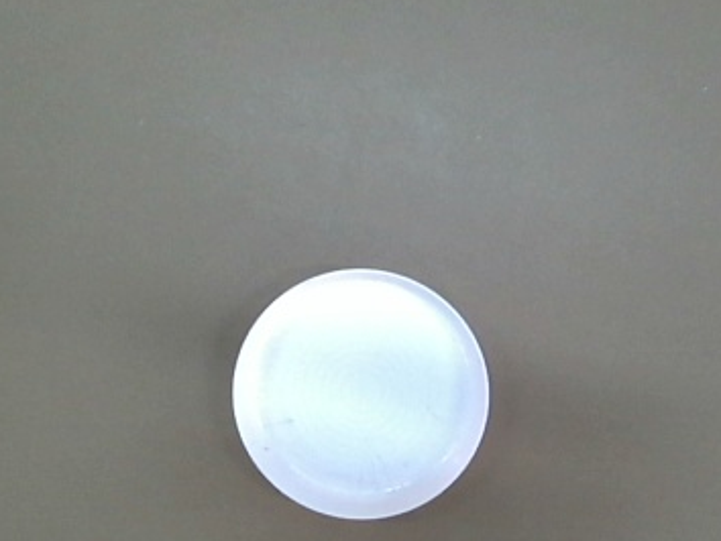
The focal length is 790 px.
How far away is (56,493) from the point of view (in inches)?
23.43

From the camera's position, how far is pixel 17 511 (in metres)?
0.60

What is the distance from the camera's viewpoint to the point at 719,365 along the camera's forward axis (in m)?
0.56

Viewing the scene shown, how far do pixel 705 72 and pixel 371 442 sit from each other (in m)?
0.35

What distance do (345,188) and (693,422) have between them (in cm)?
30.6

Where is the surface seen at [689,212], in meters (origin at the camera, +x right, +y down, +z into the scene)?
(0.233, -0.040, 0.558)

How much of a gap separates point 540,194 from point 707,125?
0.407 feet

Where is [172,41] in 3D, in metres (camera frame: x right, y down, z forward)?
(-0.132, -0.159, 0.574)

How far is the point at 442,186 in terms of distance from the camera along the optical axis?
1.862 ft

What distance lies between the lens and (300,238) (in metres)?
0.57

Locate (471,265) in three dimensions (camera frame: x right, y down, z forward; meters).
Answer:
(0.080, -0.002, 0.569)

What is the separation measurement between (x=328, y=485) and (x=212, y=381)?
0.381 ft

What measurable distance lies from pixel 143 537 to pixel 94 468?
0.214 ft

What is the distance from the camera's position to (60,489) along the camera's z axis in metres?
0.59

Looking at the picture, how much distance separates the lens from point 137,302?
1.918 ft

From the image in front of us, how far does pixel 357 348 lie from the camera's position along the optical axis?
0.57m

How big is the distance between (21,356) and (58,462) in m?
0.09

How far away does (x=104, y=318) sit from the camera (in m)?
0.59
